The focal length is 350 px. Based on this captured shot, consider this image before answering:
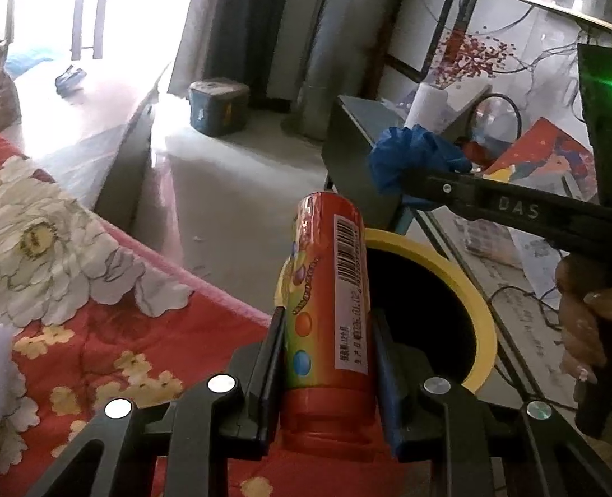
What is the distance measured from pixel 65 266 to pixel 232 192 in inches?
45.54

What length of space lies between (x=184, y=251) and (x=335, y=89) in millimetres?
1209

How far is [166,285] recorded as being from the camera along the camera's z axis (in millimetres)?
252

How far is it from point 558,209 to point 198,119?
1.814m

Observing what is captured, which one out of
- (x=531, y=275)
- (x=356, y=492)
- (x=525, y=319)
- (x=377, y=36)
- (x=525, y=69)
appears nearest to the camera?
(x=356, y=492)

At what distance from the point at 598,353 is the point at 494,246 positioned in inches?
22.35

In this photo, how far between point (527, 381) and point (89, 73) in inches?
63.35

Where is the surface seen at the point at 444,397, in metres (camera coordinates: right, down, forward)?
(0.031, 0.035, 0.069)

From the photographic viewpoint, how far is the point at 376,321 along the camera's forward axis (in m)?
0.104

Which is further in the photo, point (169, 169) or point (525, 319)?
point (169, 169)

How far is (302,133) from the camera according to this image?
6.045ft

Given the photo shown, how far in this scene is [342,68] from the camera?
1631 millimetres

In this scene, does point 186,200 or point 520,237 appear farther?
point 186,200

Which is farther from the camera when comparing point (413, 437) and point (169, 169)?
point (169, 169)

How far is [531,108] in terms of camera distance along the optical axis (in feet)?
2.622

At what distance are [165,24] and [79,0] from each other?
740 mm

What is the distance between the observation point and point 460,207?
0.169 meters

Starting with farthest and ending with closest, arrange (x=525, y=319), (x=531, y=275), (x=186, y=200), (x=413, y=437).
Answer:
(x=186, y=200), (x=531, y=275), (x=525, y=319), (x=413, y=437)

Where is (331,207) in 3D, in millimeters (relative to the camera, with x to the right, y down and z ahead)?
(9, -15, 122)

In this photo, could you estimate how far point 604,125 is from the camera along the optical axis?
98mm

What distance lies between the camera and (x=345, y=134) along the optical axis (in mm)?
1170

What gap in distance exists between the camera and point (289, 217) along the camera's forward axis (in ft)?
4.314

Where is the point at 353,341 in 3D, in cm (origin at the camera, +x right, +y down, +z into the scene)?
(1.3, 2.6, 9.3)
